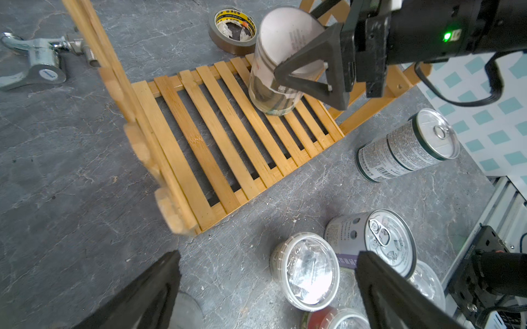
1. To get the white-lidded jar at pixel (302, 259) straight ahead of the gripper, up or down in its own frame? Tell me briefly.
It's down in the gripper's frame.
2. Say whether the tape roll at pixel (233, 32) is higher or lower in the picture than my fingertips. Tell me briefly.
The tape roll at pixel (233, 32) is higher in the picture.
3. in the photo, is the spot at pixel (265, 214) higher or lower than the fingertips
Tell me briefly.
In the photo, the spot at pixel (265, 214) appears higher than the fingertips.
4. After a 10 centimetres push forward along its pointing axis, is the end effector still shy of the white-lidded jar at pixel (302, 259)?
No
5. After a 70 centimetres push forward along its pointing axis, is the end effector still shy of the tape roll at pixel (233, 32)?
No
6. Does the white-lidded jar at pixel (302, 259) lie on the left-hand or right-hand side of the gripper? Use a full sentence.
With the gripper as reference, the white-lidded jar at pixel (302, 259) sits to the right.
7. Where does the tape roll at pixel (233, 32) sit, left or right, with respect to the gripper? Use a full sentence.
The lateral correction needed for the tape roll at pixel (233, 32) is to the left.
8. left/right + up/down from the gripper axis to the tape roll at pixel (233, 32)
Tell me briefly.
Shift 6.4 centimetres to the left and 13.3 centimetres up.
